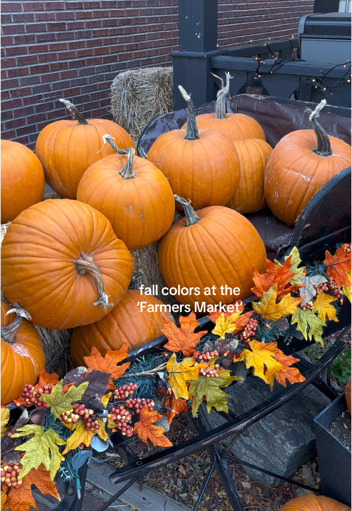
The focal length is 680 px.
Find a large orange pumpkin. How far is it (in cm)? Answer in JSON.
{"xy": [197, 162], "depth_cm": 218.7}
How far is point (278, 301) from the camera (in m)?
1.964
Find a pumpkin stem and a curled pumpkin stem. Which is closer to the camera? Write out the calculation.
Pumpkin stem: at (95, 272), depth ≈ 180.6 cm
Curled pumpkin stem: at (320, 133), depth ≈ 219.7 cm
Compare the depths: 180.6 < 219.7
Answer: pumpkin stem
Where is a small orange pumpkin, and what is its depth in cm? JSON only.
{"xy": [129, 197], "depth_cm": 196.7}
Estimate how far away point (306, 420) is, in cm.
264.4
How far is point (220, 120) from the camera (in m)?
2.546
